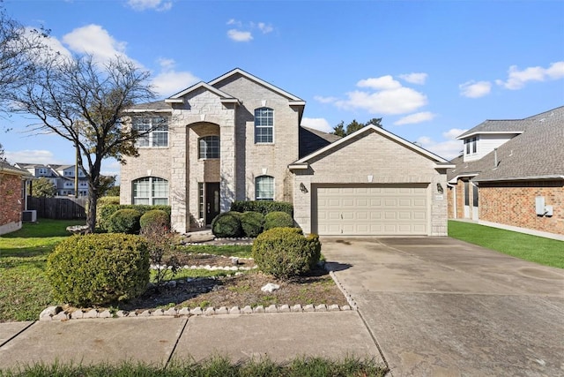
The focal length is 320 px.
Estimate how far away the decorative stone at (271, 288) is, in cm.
637.5
